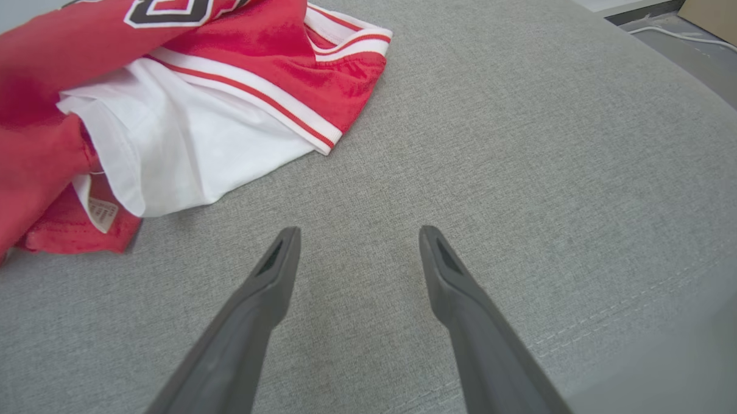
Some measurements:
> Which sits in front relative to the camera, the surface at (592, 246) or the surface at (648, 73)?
The surface at (592, 246).
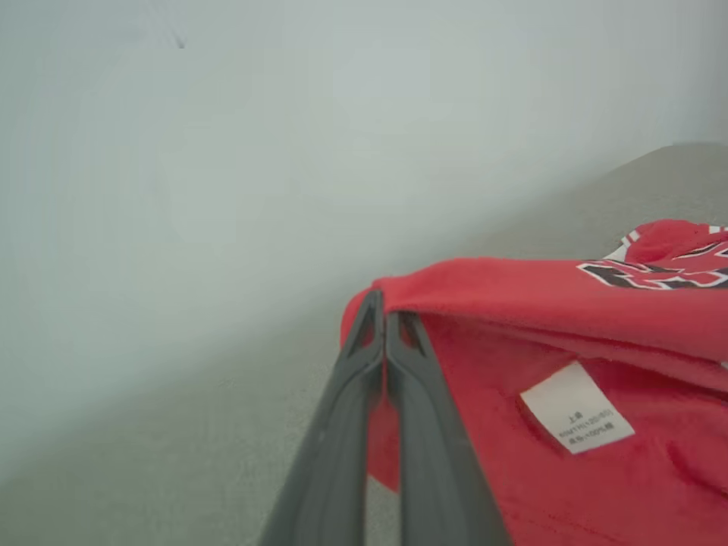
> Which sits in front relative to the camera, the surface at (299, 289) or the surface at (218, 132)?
The surface at (218, 132).
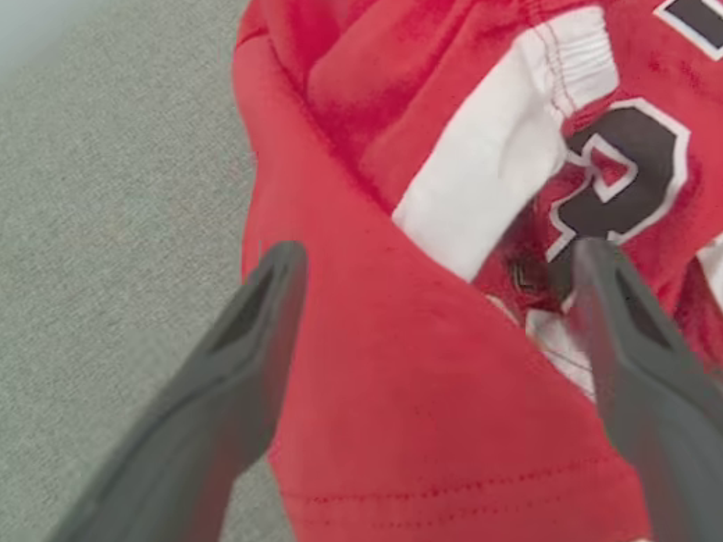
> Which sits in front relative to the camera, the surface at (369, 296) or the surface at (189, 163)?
The surface at (369, 296).
